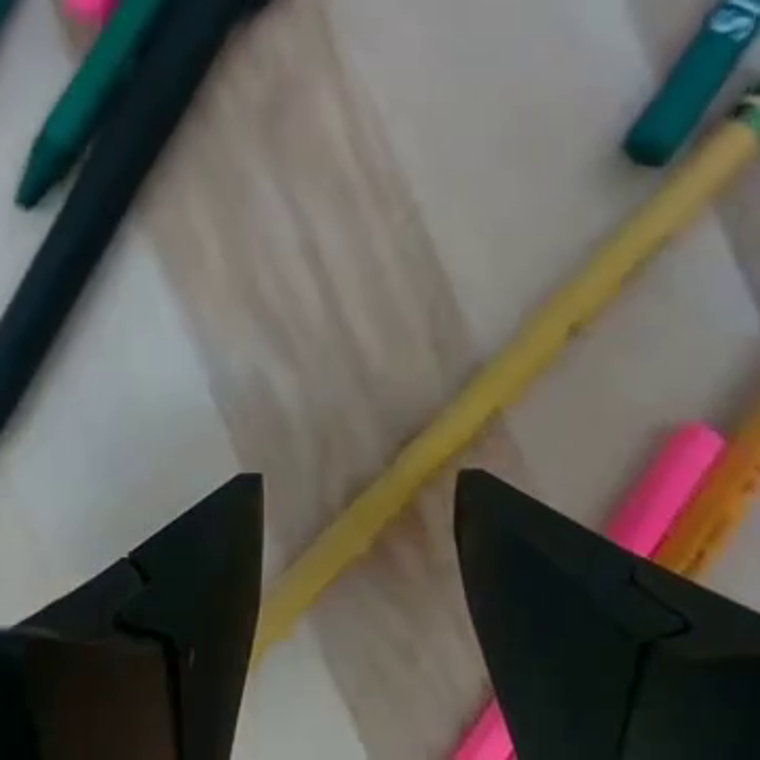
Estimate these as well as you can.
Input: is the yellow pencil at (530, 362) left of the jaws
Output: no
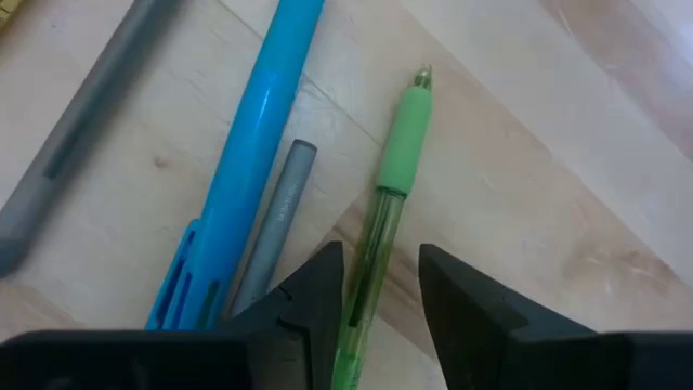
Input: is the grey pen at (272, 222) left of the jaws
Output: yes
